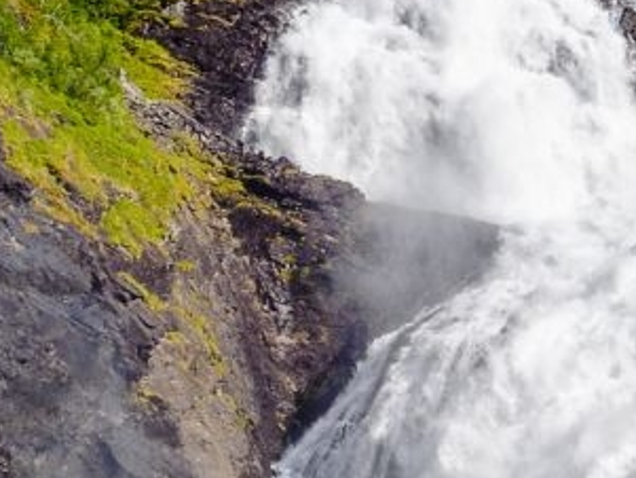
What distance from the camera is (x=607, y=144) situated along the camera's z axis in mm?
73792

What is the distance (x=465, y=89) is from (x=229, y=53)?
17.6m

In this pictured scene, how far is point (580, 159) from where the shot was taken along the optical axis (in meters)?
72.9

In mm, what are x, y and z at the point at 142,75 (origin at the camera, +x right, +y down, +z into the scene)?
(-11698, -10894, 74356)

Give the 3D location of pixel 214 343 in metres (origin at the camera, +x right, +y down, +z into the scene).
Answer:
(-4.45, 4.54, 46.58)

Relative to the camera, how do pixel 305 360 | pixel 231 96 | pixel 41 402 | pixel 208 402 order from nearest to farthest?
pixel 41 402, pixel 208 402, pixel 305 360, pixel 231 96

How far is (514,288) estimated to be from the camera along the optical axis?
181 ft

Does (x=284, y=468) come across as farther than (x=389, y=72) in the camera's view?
No

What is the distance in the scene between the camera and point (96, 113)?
51.3 m

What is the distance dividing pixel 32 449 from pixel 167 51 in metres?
50.3

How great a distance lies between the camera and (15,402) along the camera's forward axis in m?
34.2

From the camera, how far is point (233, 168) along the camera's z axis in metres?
61.3

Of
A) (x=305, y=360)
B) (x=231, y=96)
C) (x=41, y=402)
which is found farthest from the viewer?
(x=231, y=96)

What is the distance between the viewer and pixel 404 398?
48.3 meters

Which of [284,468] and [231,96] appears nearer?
[284,468]

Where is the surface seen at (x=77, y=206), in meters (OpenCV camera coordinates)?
(-9.27, -1.21, 42.50)

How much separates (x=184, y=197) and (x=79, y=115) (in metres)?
6.44

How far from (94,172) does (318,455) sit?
51.8 feet

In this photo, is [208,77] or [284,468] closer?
[284,468]

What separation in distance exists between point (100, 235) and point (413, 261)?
21.4m

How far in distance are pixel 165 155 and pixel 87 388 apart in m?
21.2

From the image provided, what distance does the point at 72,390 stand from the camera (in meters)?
36.6

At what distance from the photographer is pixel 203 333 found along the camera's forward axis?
151 ft
